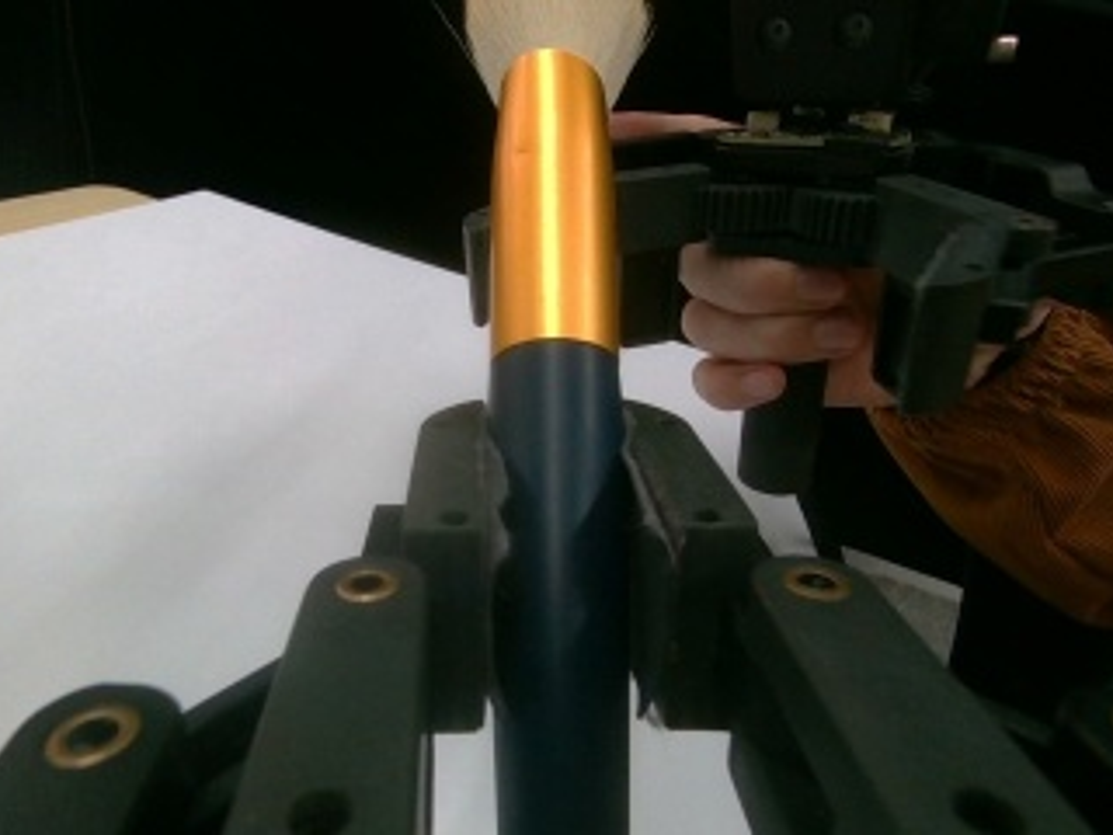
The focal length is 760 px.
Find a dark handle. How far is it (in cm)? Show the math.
Location: (780, 426)
Endpoints: (742, 421), (818, 430)
Span in the image = sqrt((818 - 742)^2 + (430 - 421)^2) = 77 px
Actual span: about 2.4 cm
Depth = focal length * actual span / span in the image = 760 * 2.4 / 77 = 23.7 cm
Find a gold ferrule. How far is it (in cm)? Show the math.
Location: (554, 252)
Endpoints: (492, 201), (613, 201)
Span in the image = 613 - 492 = 121 px
Actual span: about 1.5 cm
Depth = focal length * actual span / span in the image = 760 * 1.5 / 121 = 9.4 cm
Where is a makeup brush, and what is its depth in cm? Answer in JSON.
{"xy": [561, 687], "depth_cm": 7.5}
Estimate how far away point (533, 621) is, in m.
0.076
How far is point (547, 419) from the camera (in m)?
0.081
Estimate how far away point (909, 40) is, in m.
0.187
